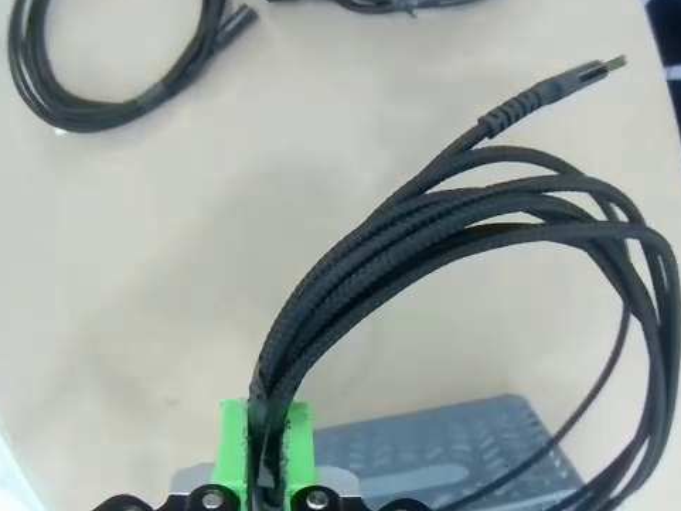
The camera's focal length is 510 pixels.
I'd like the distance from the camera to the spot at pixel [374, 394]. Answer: Its depth is about 0.351 m.
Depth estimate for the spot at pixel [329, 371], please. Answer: Approximately 0.350 m.
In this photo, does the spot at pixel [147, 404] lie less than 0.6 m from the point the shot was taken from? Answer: Yes
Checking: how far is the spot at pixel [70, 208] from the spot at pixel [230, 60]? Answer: Somewhere around 0.155 m.
